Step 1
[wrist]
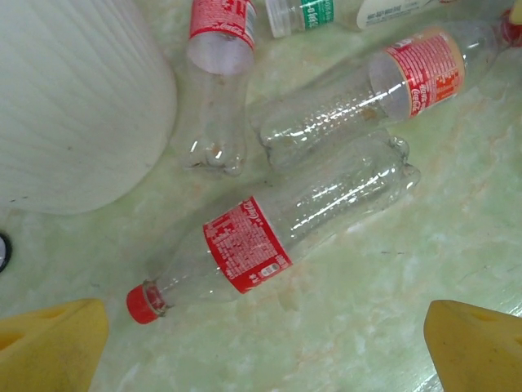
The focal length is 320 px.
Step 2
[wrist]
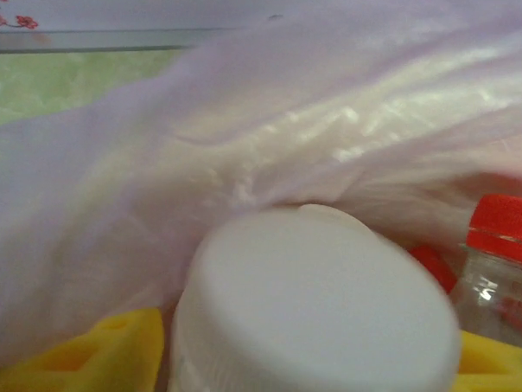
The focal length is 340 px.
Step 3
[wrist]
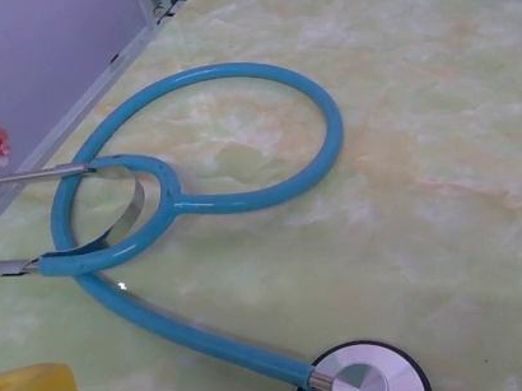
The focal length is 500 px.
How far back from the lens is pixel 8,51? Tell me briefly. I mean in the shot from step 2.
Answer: Somewhere near 37.3 centimetres.
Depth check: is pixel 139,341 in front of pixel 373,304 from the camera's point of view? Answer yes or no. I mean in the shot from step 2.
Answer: No
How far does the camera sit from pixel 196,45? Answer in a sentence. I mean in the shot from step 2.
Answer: That's 39.1 centimetres.
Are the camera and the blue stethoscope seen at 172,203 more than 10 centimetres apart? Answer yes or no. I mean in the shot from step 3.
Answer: Yes
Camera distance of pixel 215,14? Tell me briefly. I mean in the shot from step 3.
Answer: About 39.5 centimetres from the camera.
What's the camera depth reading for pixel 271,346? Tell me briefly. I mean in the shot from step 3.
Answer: Somewhere near 18.7 centimetres.
